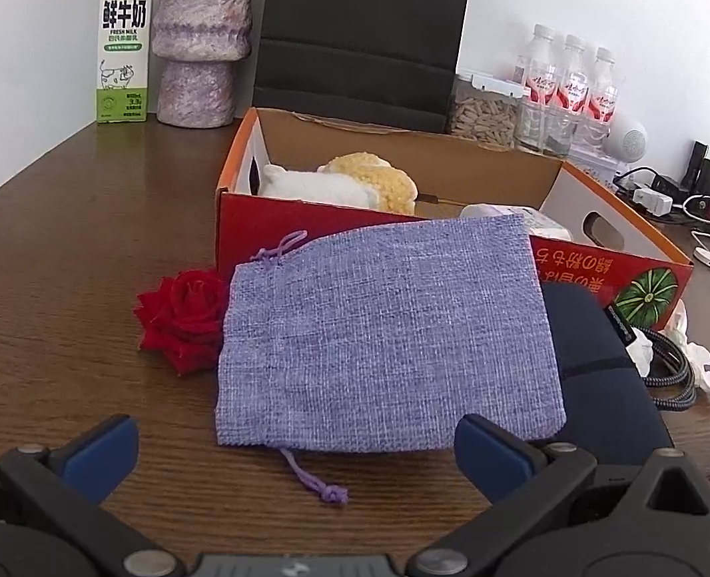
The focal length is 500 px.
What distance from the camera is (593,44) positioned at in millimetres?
696

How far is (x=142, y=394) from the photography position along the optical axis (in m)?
0.216

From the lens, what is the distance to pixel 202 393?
0.225 metres

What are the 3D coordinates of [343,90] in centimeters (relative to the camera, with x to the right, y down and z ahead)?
(-1.1, -25.6, 61.1)

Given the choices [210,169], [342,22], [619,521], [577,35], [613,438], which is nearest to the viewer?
[619,521]

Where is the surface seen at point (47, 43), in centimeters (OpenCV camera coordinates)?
(-48.0, -40.1, 61.6)

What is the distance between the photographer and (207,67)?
22.96 inches

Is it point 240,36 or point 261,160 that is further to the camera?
point 240,36

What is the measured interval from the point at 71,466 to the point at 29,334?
18.4 centimetres

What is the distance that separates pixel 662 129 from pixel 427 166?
24.49 inches

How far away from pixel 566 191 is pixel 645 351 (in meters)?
0.239

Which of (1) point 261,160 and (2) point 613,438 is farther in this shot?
(1) point 261,160

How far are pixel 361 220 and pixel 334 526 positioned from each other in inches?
5.96

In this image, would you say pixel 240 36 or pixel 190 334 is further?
pixel 240 36

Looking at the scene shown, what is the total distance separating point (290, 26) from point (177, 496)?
56.7 centimetres

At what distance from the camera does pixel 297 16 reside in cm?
55.7

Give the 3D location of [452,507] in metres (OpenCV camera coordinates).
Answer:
(0.043, 0.092, 0.195)

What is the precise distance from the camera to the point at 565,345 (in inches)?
9.46

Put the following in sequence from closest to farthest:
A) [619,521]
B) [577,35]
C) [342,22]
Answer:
[619,521], [342,22], [577,35]

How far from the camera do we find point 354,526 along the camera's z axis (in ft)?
0.590

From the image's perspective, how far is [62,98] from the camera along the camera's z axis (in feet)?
2.190

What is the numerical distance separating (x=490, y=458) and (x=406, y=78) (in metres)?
0.583

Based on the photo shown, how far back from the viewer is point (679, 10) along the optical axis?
26.07 inches
